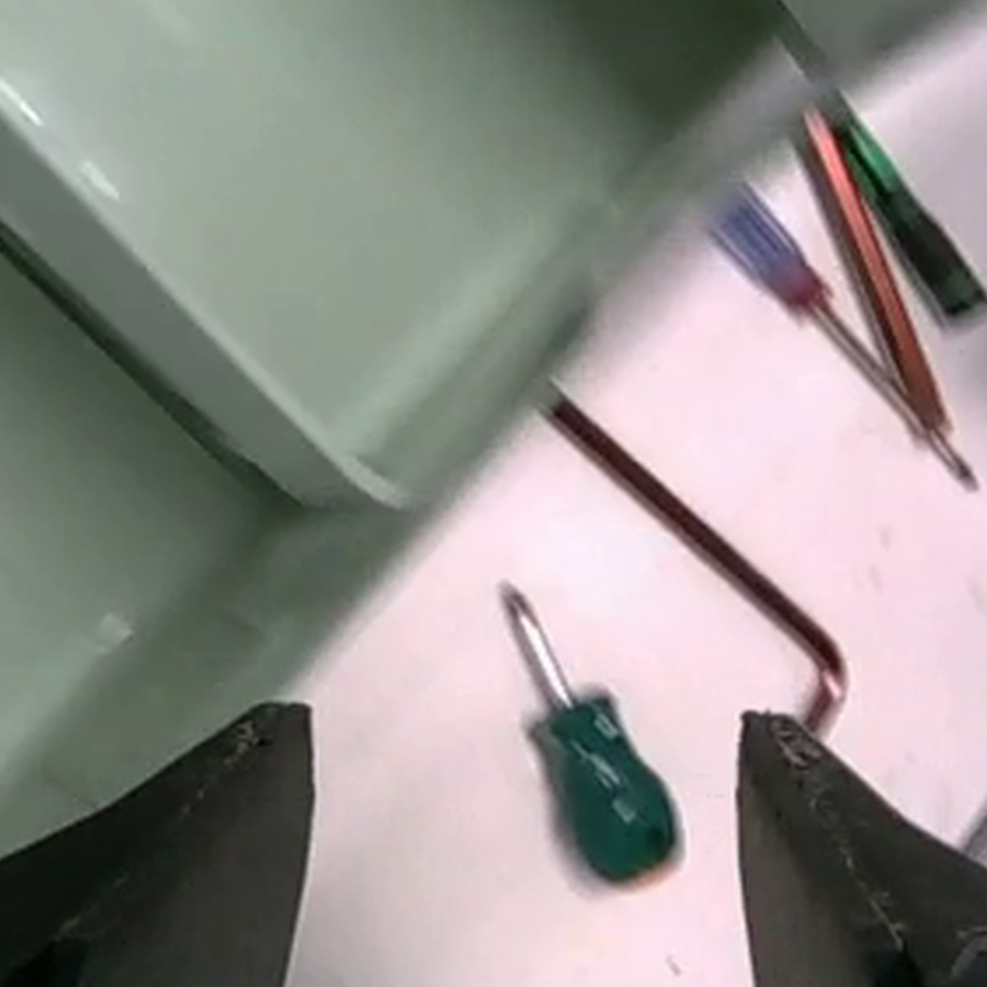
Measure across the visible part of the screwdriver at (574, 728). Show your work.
Actual size: about 9.9 cm
Endpoints: (505, 590), (649, 878)
Size in the image = sqrt((649 - 505)^2 + (878 - 590)^2) = 322 px
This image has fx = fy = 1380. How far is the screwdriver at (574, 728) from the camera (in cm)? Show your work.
Depth = focal length * actual size / size in the image = 1380 * 9.9 / 322 = 42.4 cm
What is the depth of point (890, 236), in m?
0.509
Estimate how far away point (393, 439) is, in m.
0.234
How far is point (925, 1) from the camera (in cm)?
21.0
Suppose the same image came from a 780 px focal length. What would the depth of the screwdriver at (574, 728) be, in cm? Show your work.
Depth = focal length * actual size / size in the image = 780 * 9.9 / 322 = 24.0 cm
